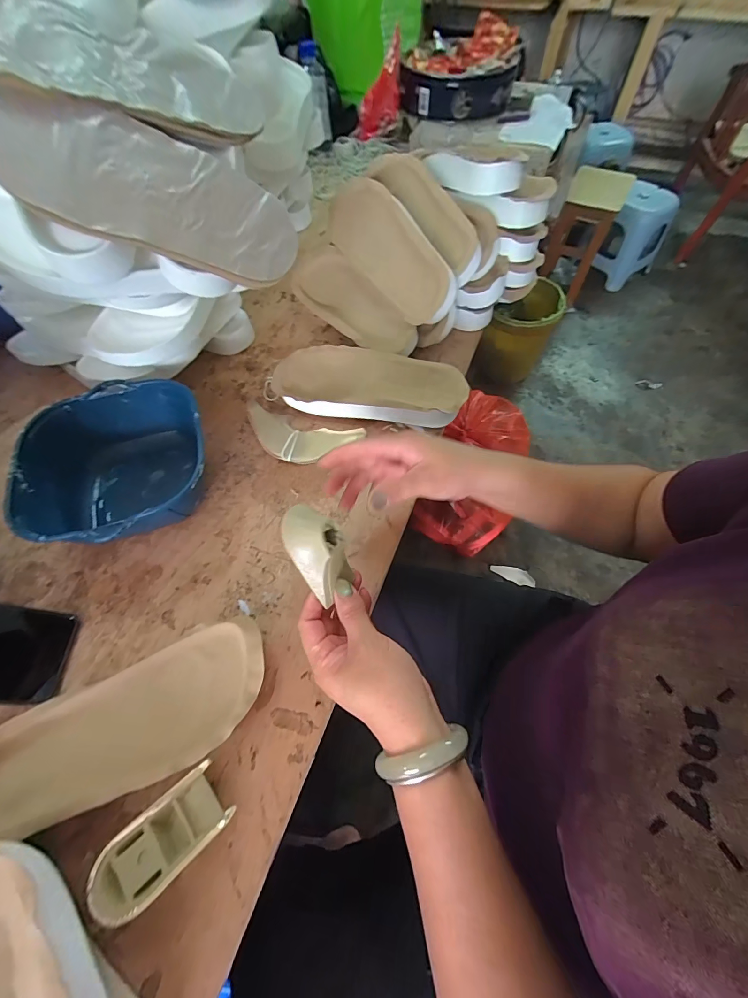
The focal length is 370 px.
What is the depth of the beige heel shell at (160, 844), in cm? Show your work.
Edges: (89, 915), (214, 790)
True size ≈ 13.2 cm
Size in the image = √((214 − 89)² + (915 − 790)²) = 177 px
Distance from the camera = focal length × true size / size in the image = 370 × 13.2 / 177 = 27.6 cm
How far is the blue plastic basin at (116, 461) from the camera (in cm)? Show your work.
Edges: (9, 465), (204, 464)
True size ≈ 21.8 cm
Size in the image = √((204 − 9)² + (465 − 464)²) = 195 px
Distance from the camera = focal length × true size / size in the image = 370 × 21.8 / 195 = 41.4 cm
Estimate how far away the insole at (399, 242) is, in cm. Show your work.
Edges: (337, 193), (447, 314)
True size ≈ 22.1 cm
Size in the image = √((447 − 337)² + (314 − 193)²) = 164 px
Distance from the camera = focal length × true size / size in the image = 370 × 22.1 / 164 = 49.9 cm
